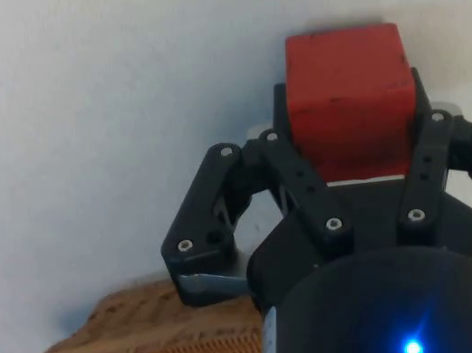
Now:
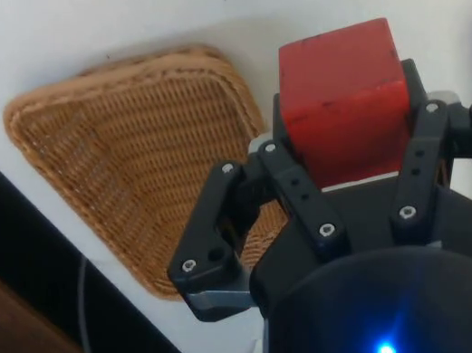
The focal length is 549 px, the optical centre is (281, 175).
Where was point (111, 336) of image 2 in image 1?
out of view
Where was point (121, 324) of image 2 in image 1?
out of view
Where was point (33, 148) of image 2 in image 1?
out of view
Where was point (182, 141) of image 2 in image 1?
[222, 346]
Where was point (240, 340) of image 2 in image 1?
out of view
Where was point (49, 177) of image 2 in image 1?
out of view
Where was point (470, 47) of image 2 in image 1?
out of view
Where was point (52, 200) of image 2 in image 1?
out of view
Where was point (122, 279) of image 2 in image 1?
out of view
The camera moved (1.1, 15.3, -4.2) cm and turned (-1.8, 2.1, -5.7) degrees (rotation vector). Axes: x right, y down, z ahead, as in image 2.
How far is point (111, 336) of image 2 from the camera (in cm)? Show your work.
In image 1: out of view, so can't triangulate
Depth by eye ≈ 108.2 cm
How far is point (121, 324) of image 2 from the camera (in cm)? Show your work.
In image 1: out of view, so can't triangulate
Depth by eye ≈ 109.8 cm
